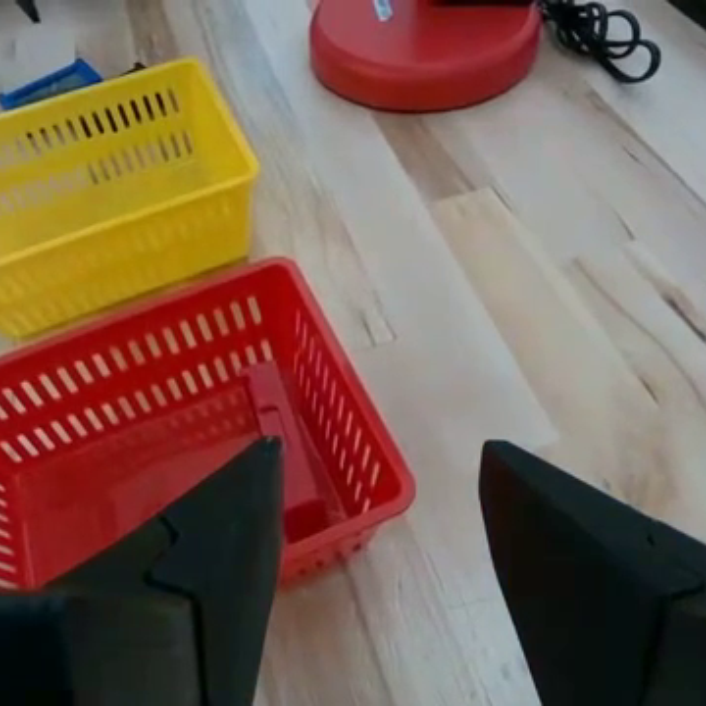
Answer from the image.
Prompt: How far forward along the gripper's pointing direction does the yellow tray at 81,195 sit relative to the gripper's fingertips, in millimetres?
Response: 273 millimetres.

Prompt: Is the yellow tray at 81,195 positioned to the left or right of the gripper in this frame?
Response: Left.

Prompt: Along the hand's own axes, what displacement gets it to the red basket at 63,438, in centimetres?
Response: 12 centimetres to the left, then 7 centimetres down, then 14 centimetres forward.

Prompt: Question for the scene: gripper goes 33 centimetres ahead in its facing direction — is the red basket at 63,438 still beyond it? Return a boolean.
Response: False

